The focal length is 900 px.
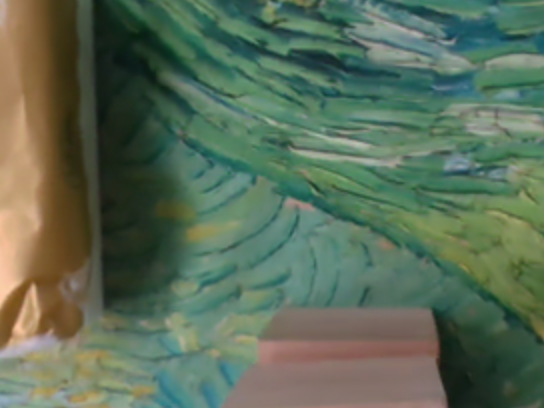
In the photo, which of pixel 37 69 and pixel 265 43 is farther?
pixel 265 43

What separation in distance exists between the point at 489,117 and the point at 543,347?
0.09m

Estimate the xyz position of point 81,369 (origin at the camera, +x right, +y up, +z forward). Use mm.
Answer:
(-75, -66, 368)

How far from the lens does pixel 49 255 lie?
31.4cm

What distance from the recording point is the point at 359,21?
341 millimetres

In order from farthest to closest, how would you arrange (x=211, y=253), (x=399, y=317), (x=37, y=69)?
(x=211, y=253), (x=399, y=317), (x=37, y=69)

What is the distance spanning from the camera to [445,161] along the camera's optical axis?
13.43 inches

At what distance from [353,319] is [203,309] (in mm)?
63

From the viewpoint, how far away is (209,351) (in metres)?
0.36

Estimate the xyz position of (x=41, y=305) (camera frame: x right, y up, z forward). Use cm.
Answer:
(-7.8, -3.4, 31.5)

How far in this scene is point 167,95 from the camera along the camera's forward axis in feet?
1.16

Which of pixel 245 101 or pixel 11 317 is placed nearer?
pixel 11 317

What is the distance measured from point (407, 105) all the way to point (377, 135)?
0.053 ft

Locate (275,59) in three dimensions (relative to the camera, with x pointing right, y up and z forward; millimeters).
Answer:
(1, 55, 347)

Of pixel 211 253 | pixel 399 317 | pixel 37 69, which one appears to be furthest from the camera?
pixel 211 253

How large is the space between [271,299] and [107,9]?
128mm

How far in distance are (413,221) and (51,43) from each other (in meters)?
0.14

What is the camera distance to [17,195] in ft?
1.01

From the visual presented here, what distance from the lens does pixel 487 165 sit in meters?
0.34

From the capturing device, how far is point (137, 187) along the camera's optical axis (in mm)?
358

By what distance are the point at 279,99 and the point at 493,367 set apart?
133 millimetres

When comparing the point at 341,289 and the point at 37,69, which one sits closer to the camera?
the point at 37,69

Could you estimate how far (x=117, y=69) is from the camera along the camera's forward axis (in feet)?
1.17
